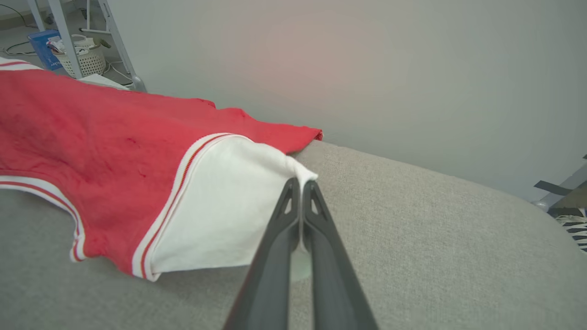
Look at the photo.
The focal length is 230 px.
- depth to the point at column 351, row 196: 28 centimetres.
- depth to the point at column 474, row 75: 37 centimetres.
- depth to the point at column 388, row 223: 26 centimetres.
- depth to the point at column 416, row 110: 45 centimetres.
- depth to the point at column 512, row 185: 46 centimetres.
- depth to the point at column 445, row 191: 31 centimetres.
